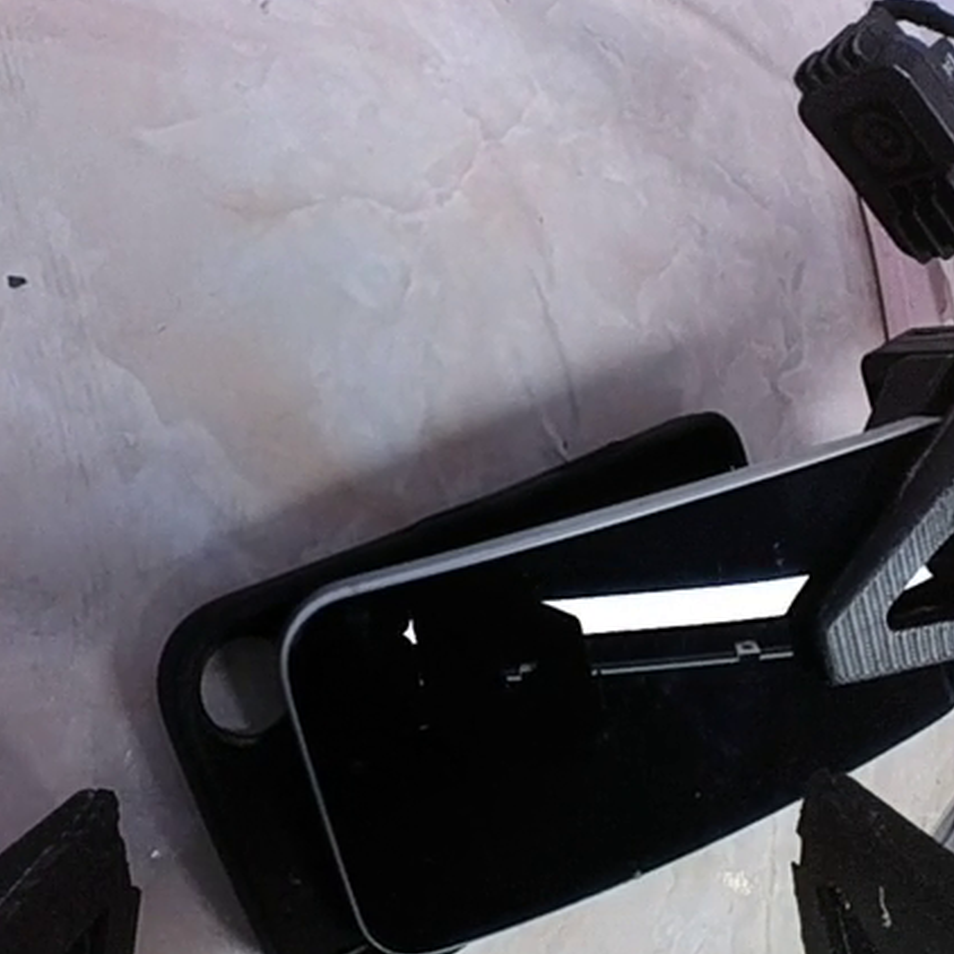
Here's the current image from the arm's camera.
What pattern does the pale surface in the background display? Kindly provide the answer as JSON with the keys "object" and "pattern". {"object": "pale background surface", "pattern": "marbled"}
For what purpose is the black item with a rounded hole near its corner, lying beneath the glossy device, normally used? It is normally used to protect a mobile phone from knocks and scratches.
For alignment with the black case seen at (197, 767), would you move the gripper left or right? For the black case seen at (197, 767), it's left.
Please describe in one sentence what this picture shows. A smartphone with a glossy black screen lies partly over a black phone case on a pale, marbled surface, with dark gripper parts visible around the edges.
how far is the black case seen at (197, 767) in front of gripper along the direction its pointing 17mm ahead.
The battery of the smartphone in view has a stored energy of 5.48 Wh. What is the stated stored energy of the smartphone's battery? 5.48 Wh
